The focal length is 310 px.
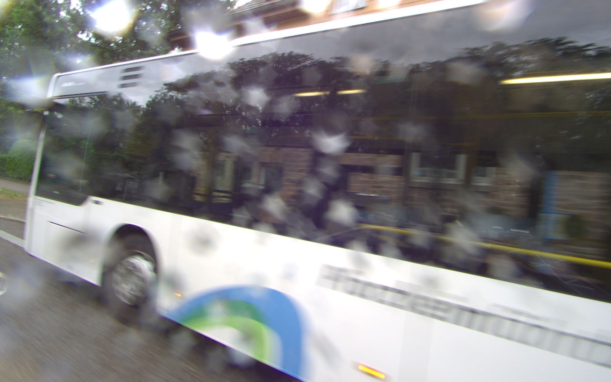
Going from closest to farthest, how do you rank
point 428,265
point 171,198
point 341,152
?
point 341,152 < point 171,198 < point 428,265

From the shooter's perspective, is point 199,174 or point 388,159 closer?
point 388,159

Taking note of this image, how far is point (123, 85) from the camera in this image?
3.51 metres

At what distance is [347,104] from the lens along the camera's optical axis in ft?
7.06

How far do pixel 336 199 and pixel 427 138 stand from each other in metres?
2.17

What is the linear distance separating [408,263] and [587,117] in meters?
2.50

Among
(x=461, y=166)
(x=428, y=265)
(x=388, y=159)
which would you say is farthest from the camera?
(x=428, y=265)

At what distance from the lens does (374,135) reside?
13.7ft

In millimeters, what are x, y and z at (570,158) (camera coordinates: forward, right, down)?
(3389, 2845, -423)

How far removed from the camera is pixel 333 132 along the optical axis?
2081 mm

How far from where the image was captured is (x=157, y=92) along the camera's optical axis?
3793mm

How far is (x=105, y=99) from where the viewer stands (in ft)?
11.6

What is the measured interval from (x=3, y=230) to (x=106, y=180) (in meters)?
5.82

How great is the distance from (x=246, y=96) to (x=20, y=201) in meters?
12.5

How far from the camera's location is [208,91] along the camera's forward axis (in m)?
3.09

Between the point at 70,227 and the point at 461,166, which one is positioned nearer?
the point at 461,166

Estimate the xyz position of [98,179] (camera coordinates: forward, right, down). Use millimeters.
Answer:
(3628, -2409, -222)

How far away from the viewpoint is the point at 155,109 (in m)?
4.07

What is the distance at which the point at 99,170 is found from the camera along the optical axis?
11.6ft

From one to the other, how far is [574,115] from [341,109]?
1632 mm

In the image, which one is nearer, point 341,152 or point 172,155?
point 341,152

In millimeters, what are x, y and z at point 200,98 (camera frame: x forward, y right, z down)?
(2960, -1004, -917)

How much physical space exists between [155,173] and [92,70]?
1.70 m
